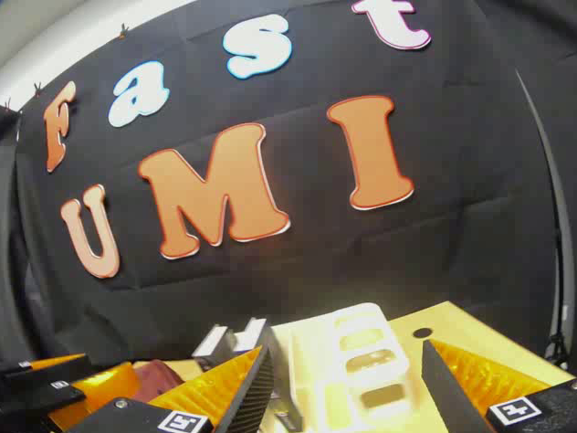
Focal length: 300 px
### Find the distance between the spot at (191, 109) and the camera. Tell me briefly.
The spot at (191, 109) is at a depth of 67.9cm.

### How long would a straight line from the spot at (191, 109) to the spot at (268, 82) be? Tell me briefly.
The 3D distance between the spot at (191, 109) and the spot at (268, 82) comes to 21.1cm.

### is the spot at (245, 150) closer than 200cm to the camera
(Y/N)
Y

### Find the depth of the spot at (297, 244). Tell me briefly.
The spot at (297, 244) sits 69.6cm from the camera.

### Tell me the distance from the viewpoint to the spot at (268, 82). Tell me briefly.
The depth of the spot at (268, 82) is 66.2cm.

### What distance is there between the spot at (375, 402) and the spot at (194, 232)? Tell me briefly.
The distance of the spot at (375, 402) from the spot at (194, 232) is about 57.4cm.

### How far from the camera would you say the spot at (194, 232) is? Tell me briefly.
The spot at (194, 232) appears at a camera distance of 70.2cm.

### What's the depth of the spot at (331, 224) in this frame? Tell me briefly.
Measured from the camera, the spot at (331, 224) is 68.6cm away.

